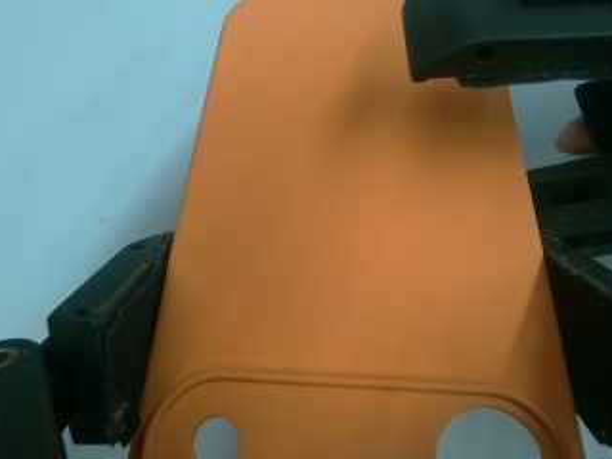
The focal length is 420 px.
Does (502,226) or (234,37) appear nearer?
(502,226)

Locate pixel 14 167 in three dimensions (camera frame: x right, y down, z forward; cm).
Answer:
(-12.9, -2.8, 18.2)

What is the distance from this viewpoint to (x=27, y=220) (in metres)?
0.172

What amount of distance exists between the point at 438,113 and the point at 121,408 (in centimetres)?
8.9

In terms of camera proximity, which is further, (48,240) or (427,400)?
(48,240)

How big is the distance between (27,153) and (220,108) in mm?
136

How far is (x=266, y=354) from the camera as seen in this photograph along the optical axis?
77 mm

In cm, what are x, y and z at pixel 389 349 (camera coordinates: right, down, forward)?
(1.5, 2.2, 7.7)

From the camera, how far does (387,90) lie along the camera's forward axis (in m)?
0.099

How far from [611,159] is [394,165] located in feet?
0.229

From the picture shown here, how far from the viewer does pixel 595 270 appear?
7.7cm

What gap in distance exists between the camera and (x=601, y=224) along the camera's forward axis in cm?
11.1

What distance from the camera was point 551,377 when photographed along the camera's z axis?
76 mm

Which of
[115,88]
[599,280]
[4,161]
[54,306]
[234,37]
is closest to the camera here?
[599,280]

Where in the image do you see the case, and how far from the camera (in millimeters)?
(350, 192), 90 millimeters

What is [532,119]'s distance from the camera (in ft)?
0.697

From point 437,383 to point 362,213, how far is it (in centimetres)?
3.6

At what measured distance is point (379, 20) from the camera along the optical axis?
0.111 m
